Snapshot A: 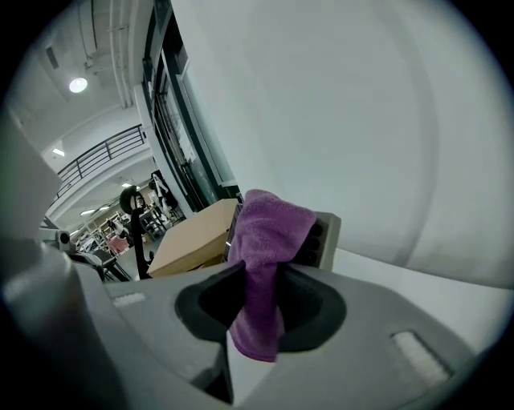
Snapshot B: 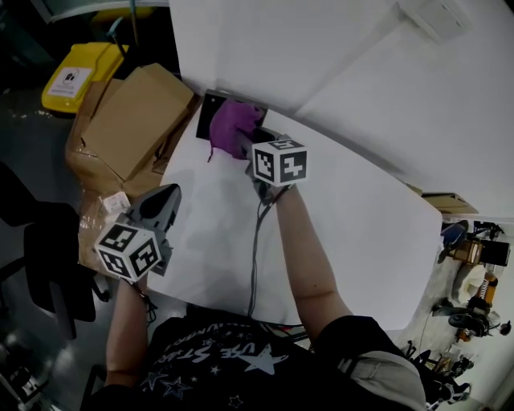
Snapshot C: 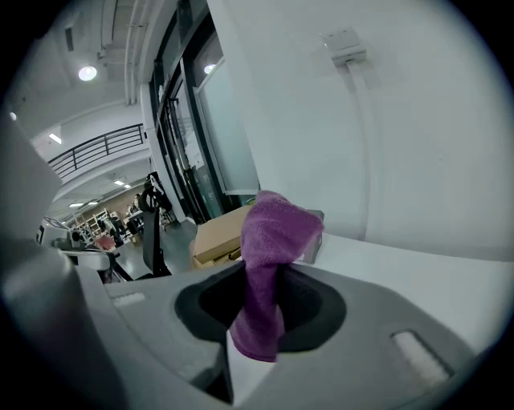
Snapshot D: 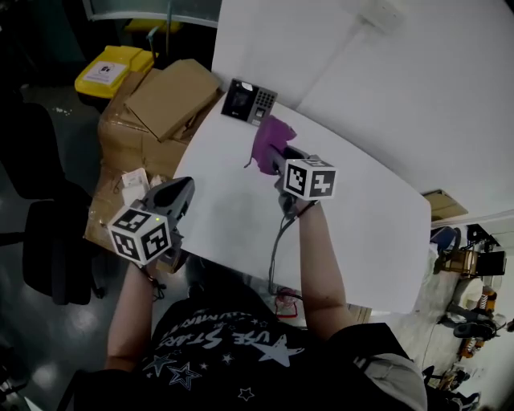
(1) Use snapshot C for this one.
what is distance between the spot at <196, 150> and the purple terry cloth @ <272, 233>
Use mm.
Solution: roughly 1660 mm
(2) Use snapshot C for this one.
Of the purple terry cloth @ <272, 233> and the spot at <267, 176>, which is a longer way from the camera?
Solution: the spot at <267, 176>
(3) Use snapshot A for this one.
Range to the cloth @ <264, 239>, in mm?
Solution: roughly 97 mm
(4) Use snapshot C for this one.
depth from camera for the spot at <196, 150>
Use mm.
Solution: roughly 1380 mm
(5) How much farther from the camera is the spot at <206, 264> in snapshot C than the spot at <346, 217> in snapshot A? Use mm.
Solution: 211 mm
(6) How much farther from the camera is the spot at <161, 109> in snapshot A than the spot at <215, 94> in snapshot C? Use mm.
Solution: 401 mm
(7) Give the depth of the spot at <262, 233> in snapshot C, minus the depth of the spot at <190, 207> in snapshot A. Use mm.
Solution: -3092 mm
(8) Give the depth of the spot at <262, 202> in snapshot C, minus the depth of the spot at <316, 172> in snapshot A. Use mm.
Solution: -58 mm
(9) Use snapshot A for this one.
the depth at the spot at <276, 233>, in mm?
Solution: roughly 98 mm
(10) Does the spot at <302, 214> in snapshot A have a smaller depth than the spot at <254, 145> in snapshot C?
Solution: yes
